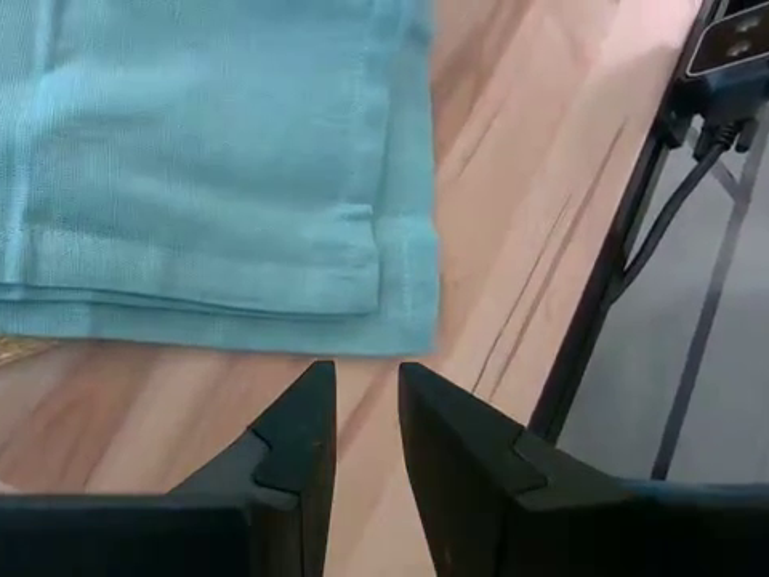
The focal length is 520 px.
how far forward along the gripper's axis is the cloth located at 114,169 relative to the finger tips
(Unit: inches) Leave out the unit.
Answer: 2.1
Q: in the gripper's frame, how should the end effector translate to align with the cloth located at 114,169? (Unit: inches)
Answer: 2.6 left; 1.5 up
